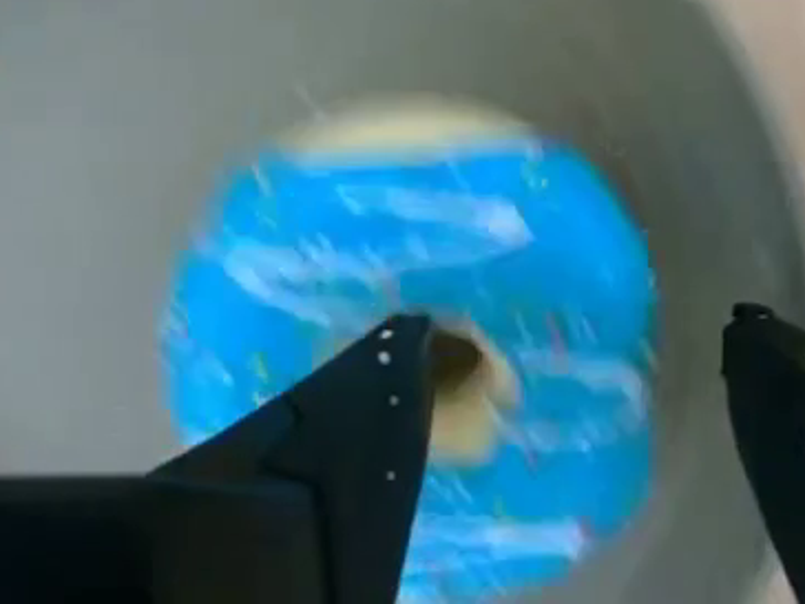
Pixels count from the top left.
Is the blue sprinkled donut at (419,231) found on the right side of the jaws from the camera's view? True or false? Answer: false
